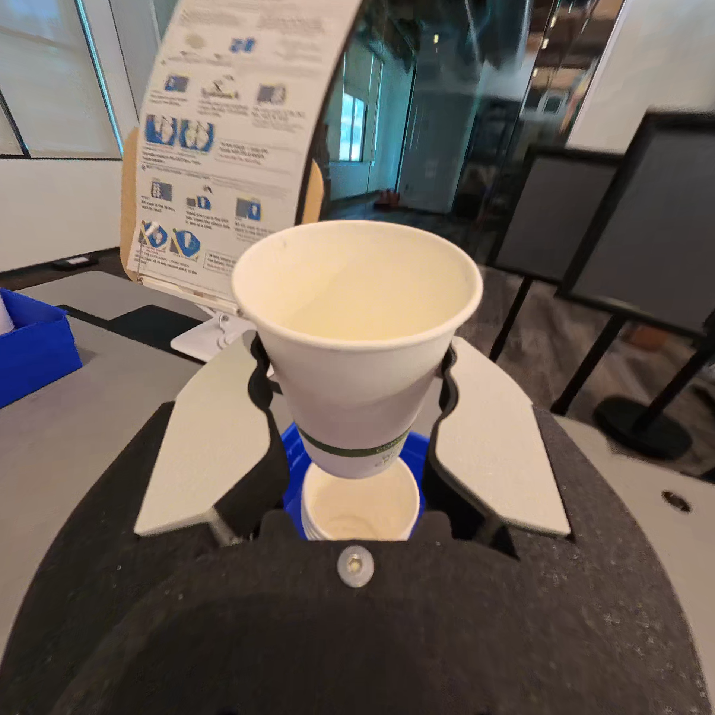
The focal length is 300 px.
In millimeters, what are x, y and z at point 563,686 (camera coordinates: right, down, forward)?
(26, 42, 38)

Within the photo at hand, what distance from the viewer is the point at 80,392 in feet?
1.504

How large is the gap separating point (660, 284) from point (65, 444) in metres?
0.945

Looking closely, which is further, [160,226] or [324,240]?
[160,226]

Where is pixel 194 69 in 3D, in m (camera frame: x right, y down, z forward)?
(-0.228, -0.405, 0.421)

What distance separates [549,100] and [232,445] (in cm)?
570.7

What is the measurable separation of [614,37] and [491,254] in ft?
10.902

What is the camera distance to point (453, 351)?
4.44 inches

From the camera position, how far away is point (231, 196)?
0.418 meters

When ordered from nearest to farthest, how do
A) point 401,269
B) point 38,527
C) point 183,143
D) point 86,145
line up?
1. point 401,269
2. point 38,527
3. point 183,143
4. point 86,145

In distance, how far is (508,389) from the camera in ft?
0.305

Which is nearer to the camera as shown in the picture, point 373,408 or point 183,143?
point 373,408

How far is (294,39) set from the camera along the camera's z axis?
1.284 ft

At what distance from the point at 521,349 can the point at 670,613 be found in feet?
7.840

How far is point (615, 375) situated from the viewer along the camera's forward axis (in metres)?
1.980

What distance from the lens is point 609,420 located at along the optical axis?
1.503 meters

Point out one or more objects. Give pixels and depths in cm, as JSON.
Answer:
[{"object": "single paper cup", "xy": [356, 348], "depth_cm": 8.0}]

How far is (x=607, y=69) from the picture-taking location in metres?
2.589
